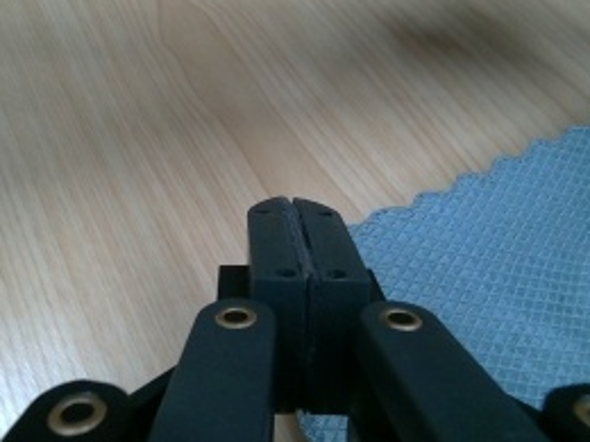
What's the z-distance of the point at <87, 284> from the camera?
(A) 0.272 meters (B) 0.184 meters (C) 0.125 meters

C

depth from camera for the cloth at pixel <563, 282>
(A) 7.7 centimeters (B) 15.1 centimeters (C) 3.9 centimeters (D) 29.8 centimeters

B

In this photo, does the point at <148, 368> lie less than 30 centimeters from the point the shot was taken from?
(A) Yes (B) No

A

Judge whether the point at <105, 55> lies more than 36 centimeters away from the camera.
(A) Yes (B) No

B

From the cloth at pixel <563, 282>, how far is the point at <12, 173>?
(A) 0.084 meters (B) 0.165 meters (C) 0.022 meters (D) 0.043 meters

B

